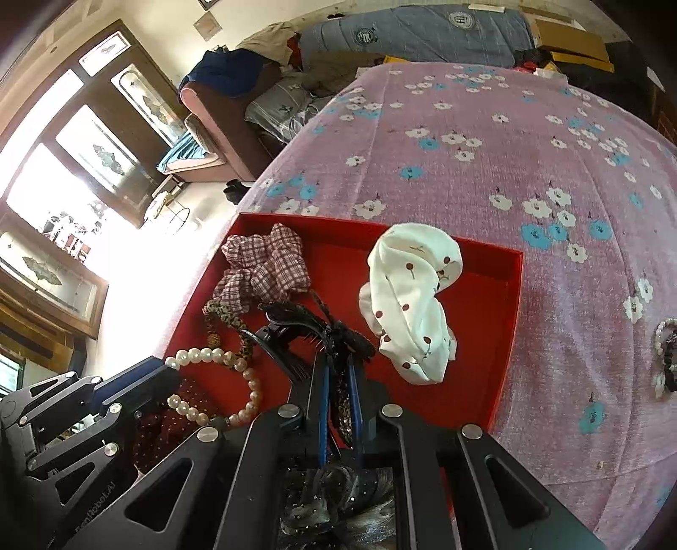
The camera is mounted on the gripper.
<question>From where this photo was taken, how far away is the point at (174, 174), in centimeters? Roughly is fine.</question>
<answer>It's about 221 cm away.</answer>
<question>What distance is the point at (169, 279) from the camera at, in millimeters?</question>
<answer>It's about 1697 mm away.</answer>
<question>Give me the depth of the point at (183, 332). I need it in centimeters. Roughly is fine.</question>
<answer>The point at (183, 332) sits about 20 cm away.</answer>
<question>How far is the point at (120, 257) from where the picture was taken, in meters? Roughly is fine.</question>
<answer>Its depth is about 2.43 m.</answer>
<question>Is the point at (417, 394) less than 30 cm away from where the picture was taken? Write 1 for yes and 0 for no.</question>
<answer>1</answer>
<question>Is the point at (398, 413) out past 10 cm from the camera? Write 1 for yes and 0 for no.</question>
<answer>0</answer>
